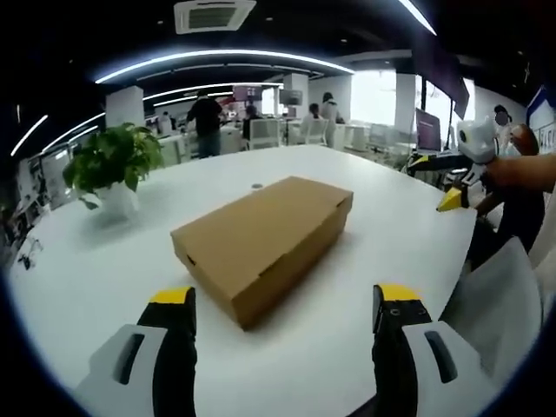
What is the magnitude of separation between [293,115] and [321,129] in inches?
40.15

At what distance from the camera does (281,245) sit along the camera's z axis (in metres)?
0.22

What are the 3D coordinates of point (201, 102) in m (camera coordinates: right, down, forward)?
(-1.251, -1.574, 2.220)

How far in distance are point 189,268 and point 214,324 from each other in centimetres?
8.8

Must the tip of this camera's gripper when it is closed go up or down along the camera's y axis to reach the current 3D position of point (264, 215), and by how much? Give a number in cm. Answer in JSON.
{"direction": "up", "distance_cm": 3.7}

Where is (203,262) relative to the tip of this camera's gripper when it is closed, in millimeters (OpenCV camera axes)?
(-89, 13, 64)

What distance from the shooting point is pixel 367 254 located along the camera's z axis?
0.32 meters

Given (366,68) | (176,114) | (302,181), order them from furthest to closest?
1. (176,114)
2. (366,68)
3. (302,181)

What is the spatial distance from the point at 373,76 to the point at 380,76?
0.798 feet

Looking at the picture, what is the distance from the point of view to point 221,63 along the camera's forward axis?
373.5cm

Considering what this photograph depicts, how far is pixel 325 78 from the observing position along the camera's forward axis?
5320 mm

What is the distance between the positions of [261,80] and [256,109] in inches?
165.95

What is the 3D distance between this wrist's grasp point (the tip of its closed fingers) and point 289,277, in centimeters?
12.4

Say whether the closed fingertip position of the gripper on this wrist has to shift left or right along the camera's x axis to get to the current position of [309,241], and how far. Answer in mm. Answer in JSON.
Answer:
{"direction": "right", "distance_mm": 37}

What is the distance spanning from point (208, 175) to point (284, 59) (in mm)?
5339

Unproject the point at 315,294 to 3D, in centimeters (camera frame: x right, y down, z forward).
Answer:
(4.7, 13.2, 25.1)

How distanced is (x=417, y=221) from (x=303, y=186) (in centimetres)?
33.7

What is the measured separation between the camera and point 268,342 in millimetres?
184

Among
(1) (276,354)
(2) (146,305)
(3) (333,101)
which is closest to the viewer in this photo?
(1) (276,354)

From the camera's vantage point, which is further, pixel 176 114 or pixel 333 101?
pixel 176 114

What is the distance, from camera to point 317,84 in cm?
567.3

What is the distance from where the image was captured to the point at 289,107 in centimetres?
362.3

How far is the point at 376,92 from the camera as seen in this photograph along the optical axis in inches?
160.62

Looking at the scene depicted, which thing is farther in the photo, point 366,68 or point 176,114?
point 176,114

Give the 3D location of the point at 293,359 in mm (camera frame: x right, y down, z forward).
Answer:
(10, 181, 163)

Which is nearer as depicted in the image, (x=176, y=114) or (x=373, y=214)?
(x=373, y=214)

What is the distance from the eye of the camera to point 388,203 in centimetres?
49.7
